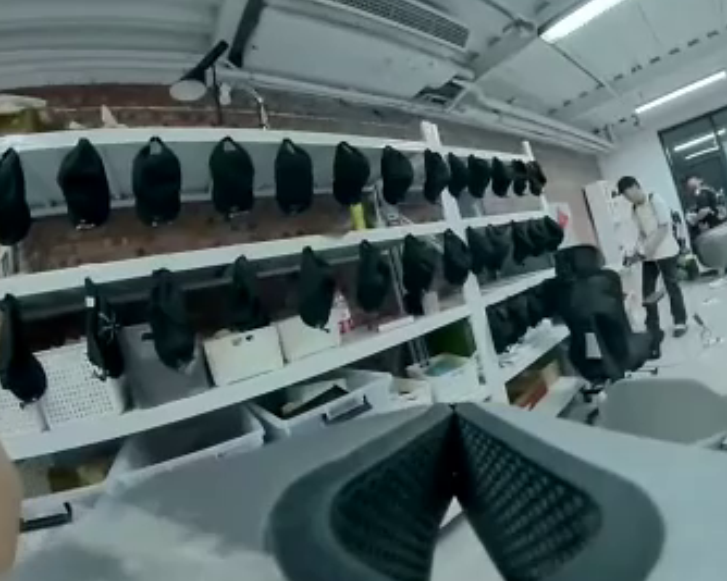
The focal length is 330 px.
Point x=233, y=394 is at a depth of 100 cm.
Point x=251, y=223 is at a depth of 163 cm.
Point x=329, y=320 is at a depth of 126 cm.
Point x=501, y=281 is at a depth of 179 cm.
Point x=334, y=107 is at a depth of 189 cm.
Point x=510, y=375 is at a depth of 156 cm.
